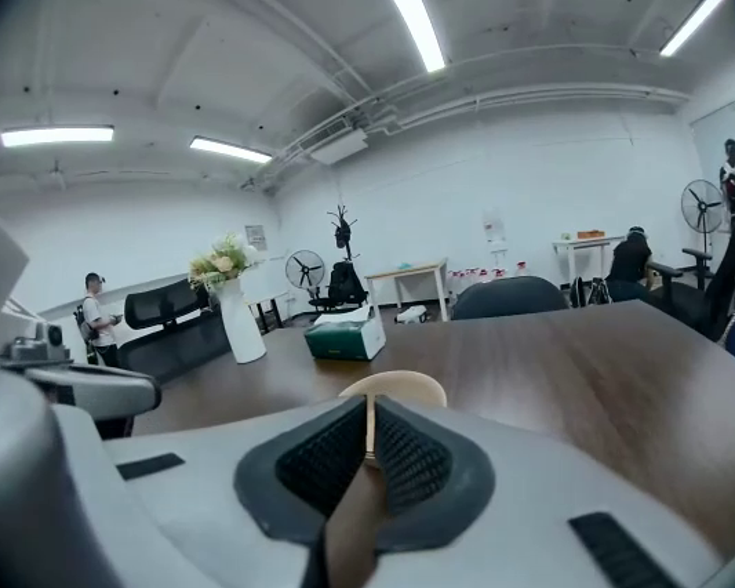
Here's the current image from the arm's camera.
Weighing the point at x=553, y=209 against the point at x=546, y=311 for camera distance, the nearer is the point at x=546, y=311.
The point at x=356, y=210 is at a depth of 3.43 metres.
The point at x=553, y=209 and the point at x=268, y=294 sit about 4.90 metres from each other.
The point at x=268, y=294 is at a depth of 3.91 metres.
